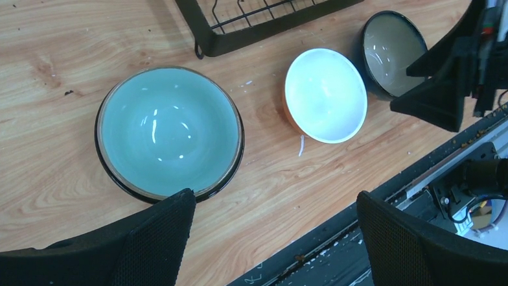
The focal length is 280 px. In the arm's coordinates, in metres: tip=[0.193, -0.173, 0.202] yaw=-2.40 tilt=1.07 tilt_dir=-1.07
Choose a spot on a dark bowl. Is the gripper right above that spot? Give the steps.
Dark bowl: at (390, 45)
Where the gripper would land: (209, 196)
Offset right in the image ≈ 0.242 m
Offset up in the image ≈ 0.223 m
Image right, in the arm's axes = (cos(yaw), sin(yaw)) = (cos(-2.40), sin(-2.40)) = (-0.737, -0.675)
Image up, in the arm's axes = (-sin(yaw), cos(yaw)) = (0.675, -0.737)
Move = offset right · image right + offset up · image up = 0.242 · (-0.737, -0.675) + 0.223 · (0.675, -0.737) = (-0.028, -0.328) m
New position = tip + move = (0.193, -0.173) + (-0.028, -0.328) = (0.165, -0.501) m
Distance to move = √((-0.028)² + (-0.328)²) = 0.329 m
Lined up (within 0.02 m)? 0.329 ≥ 0.02, so no
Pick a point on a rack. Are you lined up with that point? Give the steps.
Rack: at (229, 24)
Where the gripper would land: (209, 196)
Offset right in the image ≈ 0.011 m
Offset up in the image ≈ 0.215 m
Image right, in the arm's axes = (cos(yaw), sin(yaw)) = (cos(-2.40), sin(-2.40)) = (-0.737, -0.675)
Image up, in the arm's axes = (-sin(yaw), cos(yaw)) = (0.675, -0.737)
Move = offset right · image right + offset up · image up = 0.011 · (-0.737, -0.675) + 0.215 · (0.675, -0.737) = (0.137, -0.166) m
New position = tip + move = (0.193, -0.173) + (0.137, -0.166) = (0.330, -0.339) m
Distance to move = √(0.137² + (-0.166)²) = 0.215 m
Lined up (within 0.02 m)? 0.215 ≥ 0.02, so no
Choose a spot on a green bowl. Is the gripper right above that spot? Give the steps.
Green bowl: at (170, 130)
Where the gripper would land: (209, 196)
Offset right in the image ≈ -0.050 m
Offset up in the image ≈ 0.064 m
Image right, in the arm's axes = (cos(yaw), sin(yaw)) = (cos(-2.40), sin(-2.40)) = (-0.737, -0.675)
Image up, in the arm's axes = (-sin(yaw), cos(yaw)) = (0.675, -0.737)
Move = offset right · image right + offset up · image up = -0.050 · (-0.737, -0.675) + 0.064 · (0.675, -0.737) = (0.080, -0.013) m
New position = tip + move = (0.193, -0.173) + (0.080, -0.013) = (0.273, -0.186) m
Distance to move = √(0.080² + (-0.013)²) = 0.081 m
Lined up (within 0.02 m)? 0.081 ≥ 0.02, so no
